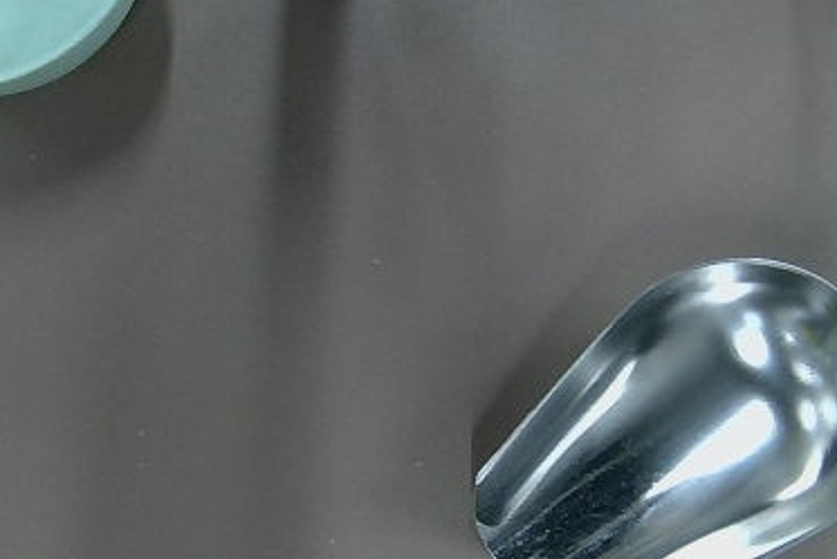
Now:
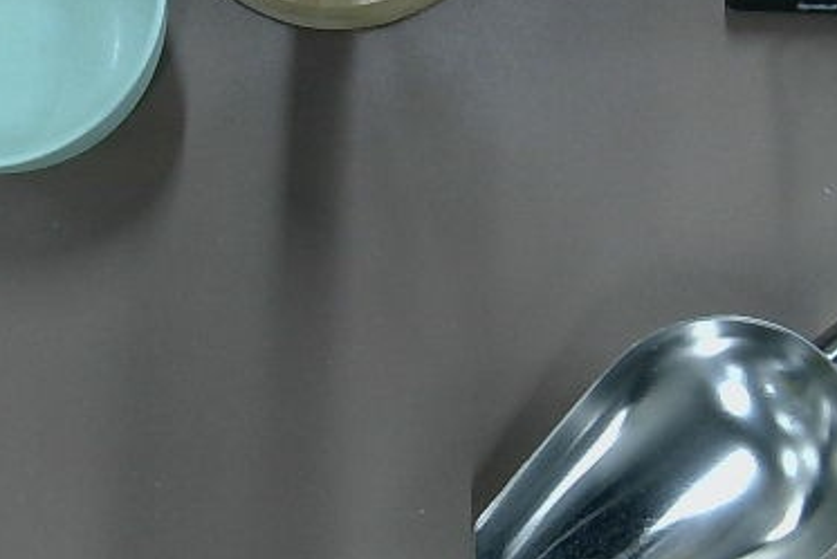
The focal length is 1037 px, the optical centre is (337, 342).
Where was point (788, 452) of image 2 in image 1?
[807, 404]
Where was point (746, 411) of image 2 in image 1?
[763, 362]
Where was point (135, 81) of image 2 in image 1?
[118, 1]
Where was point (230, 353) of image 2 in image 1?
[217, 295]
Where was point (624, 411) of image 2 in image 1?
[635, 361]
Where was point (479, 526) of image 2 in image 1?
[479, 480]
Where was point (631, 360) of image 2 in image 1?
[643, 306]
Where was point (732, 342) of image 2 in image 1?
[751, 287]
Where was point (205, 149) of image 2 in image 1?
[193, 76]
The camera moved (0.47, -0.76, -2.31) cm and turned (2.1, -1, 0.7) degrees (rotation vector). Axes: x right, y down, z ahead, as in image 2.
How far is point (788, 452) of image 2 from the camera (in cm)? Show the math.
In image 1: (807, 404)
Lens distortion: small
Without the rotation = (807, 404) rotated by (-2.1, 1, -0.7) degrees = (831, 437)
Disparity in x = 831 - 788 = 43 px
Pixels from centre = 831 - 337 = 494 px
Depth = (focal length * move right - pixels from centre * move ahead) / disparity = (1037 * 0.47 - 494 * (-2.31)) / 43 = (487.39 - (-1141.14)) / 43 = 1628.53 / 43 = 37.9 cm
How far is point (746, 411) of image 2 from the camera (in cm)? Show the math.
In image 1: (763, 362)
Lens distortion: small
Without the rotation = (763, 362) rotated by (-2.1, 1, -0.7) degrees = (785, 395)
Disparity in x = 785 - 746 = 39 px
Pixels from centre = 785 - 337 = 448 px
Depth = (focal length * move right - pixels from centre * move ahead) / disparity = (1037 * 0.47 - 448 * (-2.31)) / 39 = (487.39 - (-1034.88)) / 39 = 1522.27 / 39 = 39.0 cm
